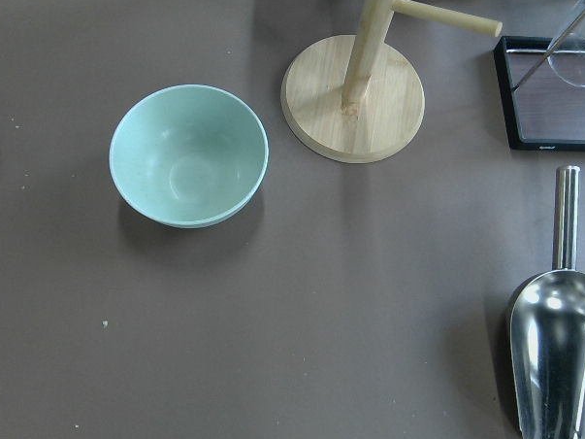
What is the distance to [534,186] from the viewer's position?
1.485 ft

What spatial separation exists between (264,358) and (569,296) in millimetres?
267

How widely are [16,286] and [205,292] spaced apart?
166mm

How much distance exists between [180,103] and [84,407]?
27.2cm

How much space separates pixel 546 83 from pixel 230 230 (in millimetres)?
377

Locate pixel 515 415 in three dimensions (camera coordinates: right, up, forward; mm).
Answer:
(188, -165, 378)

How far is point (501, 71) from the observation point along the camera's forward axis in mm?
487

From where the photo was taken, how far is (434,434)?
0.371 metres

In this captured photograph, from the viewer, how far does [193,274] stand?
404 mm

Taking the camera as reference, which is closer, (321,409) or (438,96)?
(321,409)

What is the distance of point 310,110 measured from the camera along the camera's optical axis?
45.4 centimetres

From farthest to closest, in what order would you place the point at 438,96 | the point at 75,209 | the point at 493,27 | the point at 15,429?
1. the point at 438,96
2. the point at 75,209
3. the point at 15,429
4. the point at 493,27

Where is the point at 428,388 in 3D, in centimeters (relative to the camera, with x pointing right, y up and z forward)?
(11.6, -14.4, 38.3)

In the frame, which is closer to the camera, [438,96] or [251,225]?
[251,225]

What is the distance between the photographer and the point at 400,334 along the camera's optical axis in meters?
0.397

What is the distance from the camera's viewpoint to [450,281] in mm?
415

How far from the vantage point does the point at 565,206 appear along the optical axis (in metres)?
0.391

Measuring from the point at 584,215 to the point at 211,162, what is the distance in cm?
37.0

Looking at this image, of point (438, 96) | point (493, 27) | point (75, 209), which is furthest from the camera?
point (438, 96)

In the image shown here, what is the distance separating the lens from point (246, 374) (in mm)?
379

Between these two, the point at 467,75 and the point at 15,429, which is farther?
the point at 467,75

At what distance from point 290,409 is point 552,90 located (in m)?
0.426

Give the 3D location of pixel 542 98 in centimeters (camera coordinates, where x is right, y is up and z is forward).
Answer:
(26.8, 13.0, 48.3)
